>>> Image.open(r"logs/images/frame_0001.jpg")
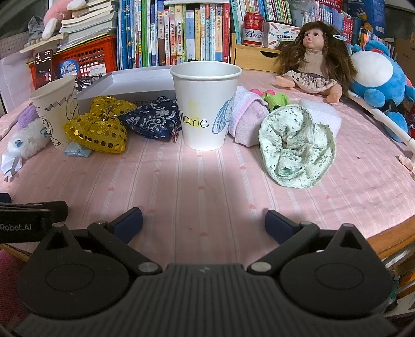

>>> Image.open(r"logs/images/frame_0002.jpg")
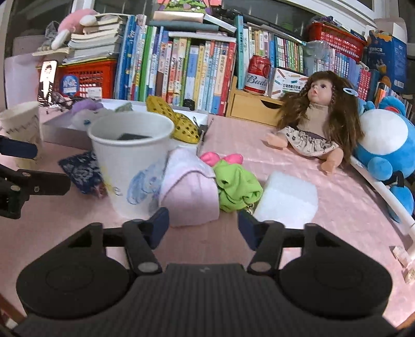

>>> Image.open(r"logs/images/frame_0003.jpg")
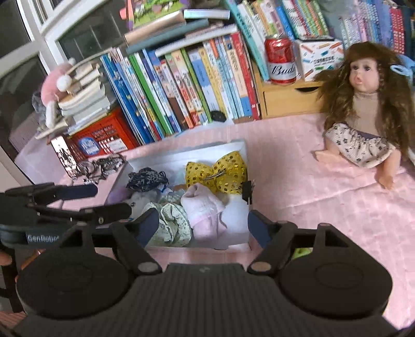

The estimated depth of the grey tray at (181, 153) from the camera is 17.1 inches.
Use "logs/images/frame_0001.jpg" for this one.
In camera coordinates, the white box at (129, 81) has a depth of 17.5 inches.
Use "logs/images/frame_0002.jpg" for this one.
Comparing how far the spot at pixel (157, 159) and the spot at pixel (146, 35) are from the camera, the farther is the spot at pixel (146, 35).
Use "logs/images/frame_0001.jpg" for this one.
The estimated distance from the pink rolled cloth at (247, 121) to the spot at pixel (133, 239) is 6.8 inches.
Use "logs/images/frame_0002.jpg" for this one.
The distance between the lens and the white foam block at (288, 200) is 6.9 inches.
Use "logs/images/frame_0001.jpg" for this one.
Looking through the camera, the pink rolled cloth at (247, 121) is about 8.6 inches away.
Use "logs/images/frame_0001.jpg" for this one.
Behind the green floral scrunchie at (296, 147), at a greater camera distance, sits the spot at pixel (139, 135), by 2.4 inches.
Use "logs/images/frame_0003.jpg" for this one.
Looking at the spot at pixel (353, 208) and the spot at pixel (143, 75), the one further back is the spot at pixel (143, 75).
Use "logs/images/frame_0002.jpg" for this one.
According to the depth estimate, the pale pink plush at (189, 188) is 6.9 inches from the camera.
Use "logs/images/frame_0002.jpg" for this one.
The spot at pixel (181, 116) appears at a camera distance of 12.9 inches.
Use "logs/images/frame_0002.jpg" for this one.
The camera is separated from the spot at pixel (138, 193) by 6.4 inches.
